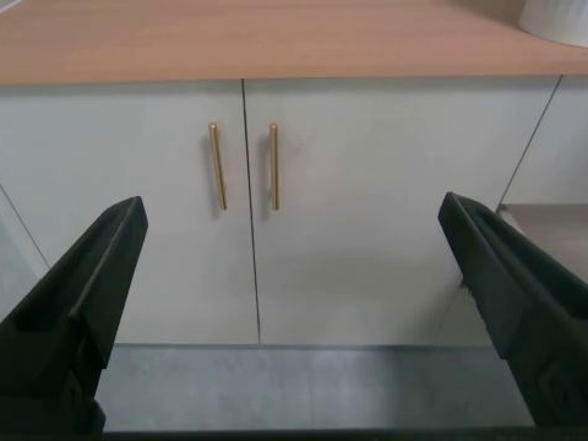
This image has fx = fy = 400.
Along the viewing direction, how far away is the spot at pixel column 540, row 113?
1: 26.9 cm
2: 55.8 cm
2
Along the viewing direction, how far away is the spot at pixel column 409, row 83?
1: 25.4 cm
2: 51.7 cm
2
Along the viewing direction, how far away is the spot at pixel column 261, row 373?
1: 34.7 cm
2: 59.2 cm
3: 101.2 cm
3
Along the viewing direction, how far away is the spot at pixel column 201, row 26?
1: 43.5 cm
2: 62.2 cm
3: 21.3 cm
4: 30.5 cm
2
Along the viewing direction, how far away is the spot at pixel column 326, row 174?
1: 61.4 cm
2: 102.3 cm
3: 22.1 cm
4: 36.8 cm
1
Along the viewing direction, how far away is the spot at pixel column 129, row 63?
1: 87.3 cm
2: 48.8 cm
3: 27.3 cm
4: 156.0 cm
2
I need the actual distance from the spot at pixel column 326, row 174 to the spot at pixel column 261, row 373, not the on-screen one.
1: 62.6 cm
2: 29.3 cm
1
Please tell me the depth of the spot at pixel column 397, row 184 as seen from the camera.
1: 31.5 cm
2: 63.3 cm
2
